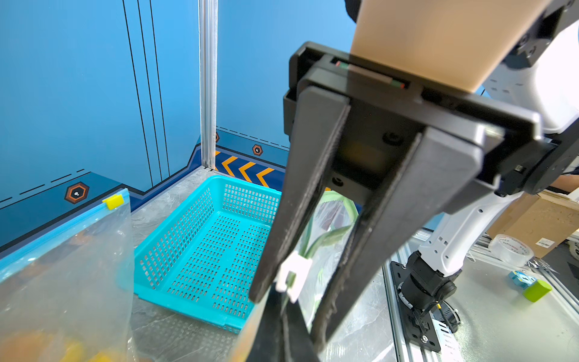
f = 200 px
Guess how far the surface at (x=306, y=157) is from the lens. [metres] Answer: Roughly 0.080 m from the viewpoint.
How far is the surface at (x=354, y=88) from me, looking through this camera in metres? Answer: About 0.080 m from the camera.
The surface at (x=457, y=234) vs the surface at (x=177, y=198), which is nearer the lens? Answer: The surface at (x=457, y=234) is nearer.
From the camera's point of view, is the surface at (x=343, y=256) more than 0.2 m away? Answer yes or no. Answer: no
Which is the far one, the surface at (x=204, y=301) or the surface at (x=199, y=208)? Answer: The surface at (x=199, y=208) sits farther back.
